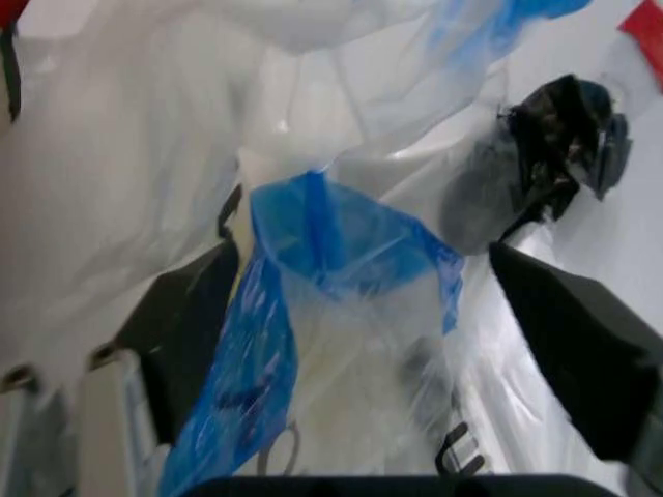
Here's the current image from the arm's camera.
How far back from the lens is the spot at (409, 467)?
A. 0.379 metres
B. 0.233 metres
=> B. 0.233 metres
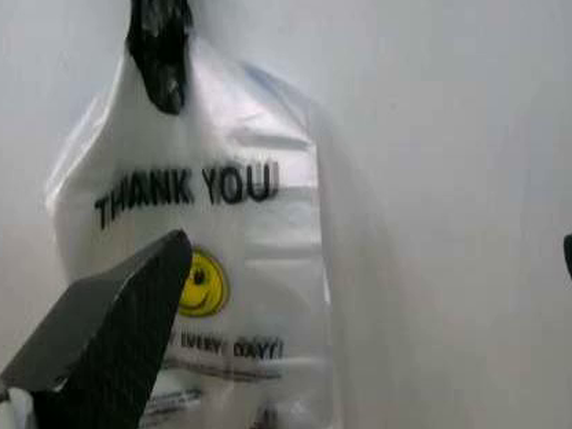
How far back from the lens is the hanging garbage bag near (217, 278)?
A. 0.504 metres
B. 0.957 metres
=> A. 0.504 metres
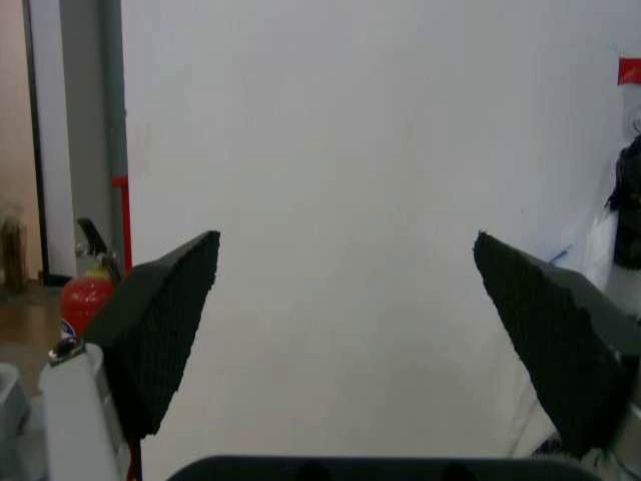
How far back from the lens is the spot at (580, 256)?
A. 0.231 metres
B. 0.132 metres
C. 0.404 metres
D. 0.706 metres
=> C. 0.404 metres
